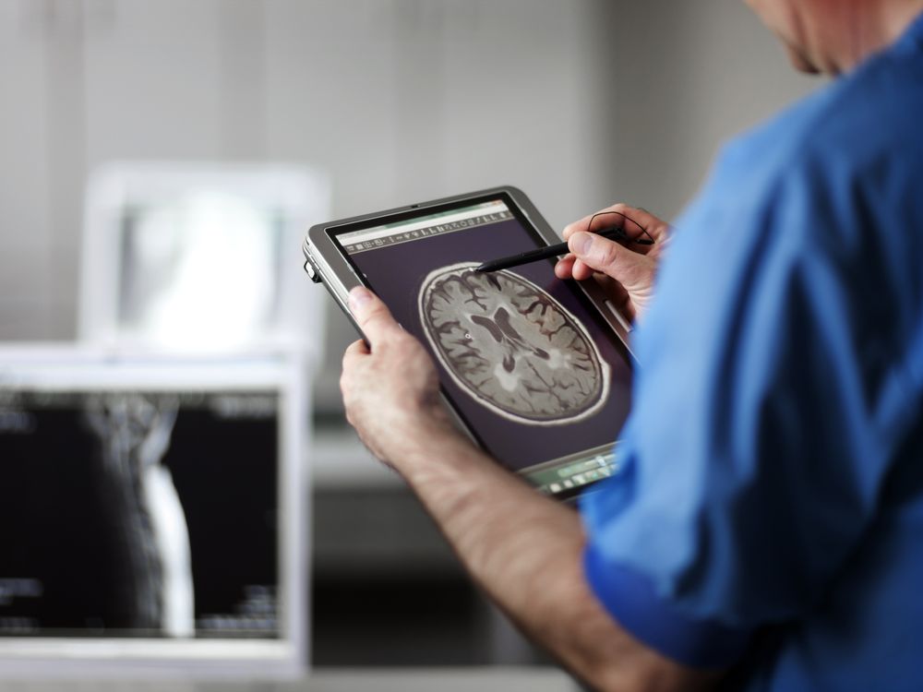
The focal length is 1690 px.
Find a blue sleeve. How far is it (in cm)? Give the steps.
Pixel: (748, 420)
Edges: (689, 663), (807, 165)
Size in pixels = sqrt((807 - 689)^2 + (663 - 165)^2) = 512 px
Actual size ≈ 30.6 cm
Distance = focal length * actual size / size in pixels = 1690 * 30.6 / 512 = 101.0 cm
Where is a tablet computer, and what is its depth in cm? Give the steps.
Pixel: (495, 328)
Edges: (378, 212), (614, 472)
Size in pixels = sqrt((614 - 378)^2 + (472 - 212)^2) = 351 px
Actual size ≈ 27.7 cm
Distance = focal length * actual size / size in pixels = 1690 * 27.7 / 351 = 133.4 cm
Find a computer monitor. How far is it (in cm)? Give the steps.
Pixel: (200, 257)
Edges: (82, 263), (300, 252)
Size in pixels = sqrt((300 - 82)^2 + (263 - 252)^2) = 218 px
Actual size ≈ 38.0 cm
Distance = focal length * actual size / size in pixels = 1690 * 38.0 / 218 = 294.6 cm
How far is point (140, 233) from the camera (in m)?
2.960
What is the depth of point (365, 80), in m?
3.706
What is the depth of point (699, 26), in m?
3.721
